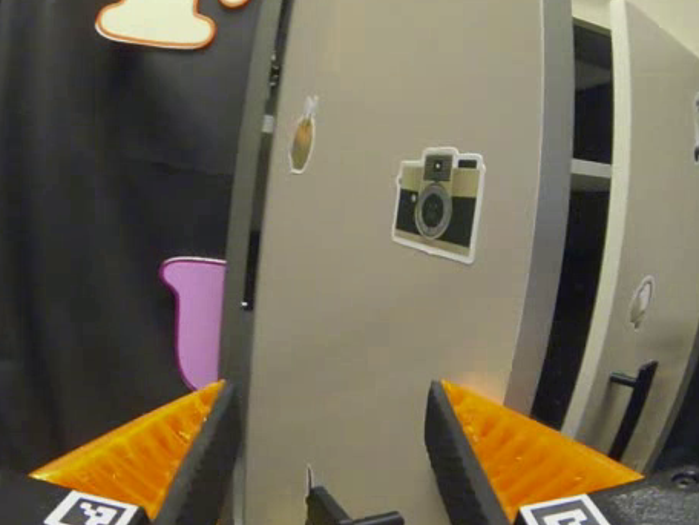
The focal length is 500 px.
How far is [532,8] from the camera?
0.116 meters

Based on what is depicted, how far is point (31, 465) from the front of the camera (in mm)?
622

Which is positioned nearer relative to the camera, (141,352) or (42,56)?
(42,56)

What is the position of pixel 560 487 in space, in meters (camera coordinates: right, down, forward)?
(0.045, 0.059, 0.091)

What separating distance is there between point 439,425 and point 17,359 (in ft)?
2.238

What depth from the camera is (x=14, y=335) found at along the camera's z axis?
0.574m

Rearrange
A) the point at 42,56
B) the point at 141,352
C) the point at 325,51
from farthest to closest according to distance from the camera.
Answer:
the point at 141,352 > the point at 42,56 > the point at 325,51

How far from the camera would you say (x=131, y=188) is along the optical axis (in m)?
0.580

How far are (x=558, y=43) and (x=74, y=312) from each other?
678mm

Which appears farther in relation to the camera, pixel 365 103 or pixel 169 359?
pixel 169 359

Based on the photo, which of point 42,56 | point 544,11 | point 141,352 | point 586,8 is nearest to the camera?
point 544,11

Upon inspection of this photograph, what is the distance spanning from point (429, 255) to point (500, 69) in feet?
0.238

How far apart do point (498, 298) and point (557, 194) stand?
3.7cm

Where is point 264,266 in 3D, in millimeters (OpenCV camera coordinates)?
(-57, 4, 324)

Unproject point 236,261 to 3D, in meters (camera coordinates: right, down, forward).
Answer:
(-0.077, 0.001, 0.328)

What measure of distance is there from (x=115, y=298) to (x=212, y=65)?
37.7 cm

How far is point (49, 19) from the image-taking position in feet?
1.597

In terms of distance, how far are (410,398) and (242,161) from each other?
21.6 centimetres

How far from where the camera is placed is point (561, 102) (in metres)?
0.119

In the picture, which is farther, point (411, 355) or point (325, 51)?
point (325, 51)

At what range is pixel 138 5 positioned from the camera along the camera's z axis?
0.507 metres

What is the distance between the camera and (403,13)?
17.8 cm

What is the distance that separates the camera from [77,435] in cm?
66.0
